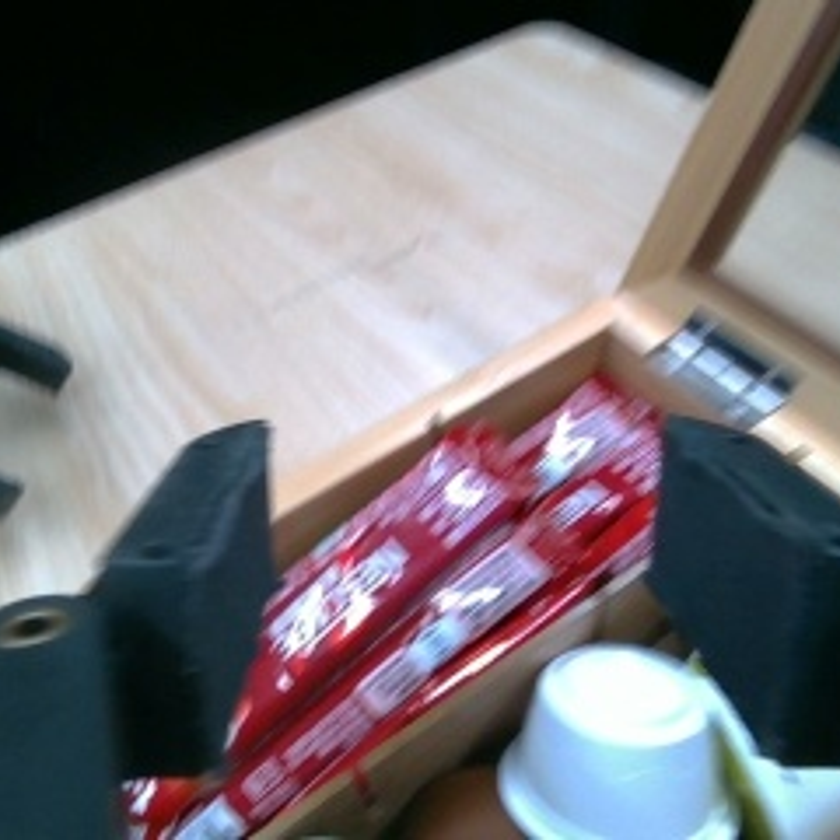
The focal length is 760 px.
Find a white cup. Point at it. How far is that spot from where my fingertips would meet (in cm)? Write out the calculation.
Where the fingertips would meet: pixel (461, 464), depth ~ 11.2 cm
White cup: pixel (610, 768), depth ~ 15.9 cm
Ahead = object depth - fingertip depth = 15.9 - 11.2 = 4.7 cm
Right of the fingertips ~ 3.5 cm
Down from the fingertips ~ 6.7 cm
Straight-line distance = sqrt(ahead**2 + right**2 + down**2) = sqrt(4.7**2 + 3.5**2 + 6.7**2) = 8.9 cm
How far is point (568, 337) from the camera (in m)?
0.24
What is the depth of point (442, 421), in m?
0.22
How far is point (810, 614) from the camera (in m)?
0.07
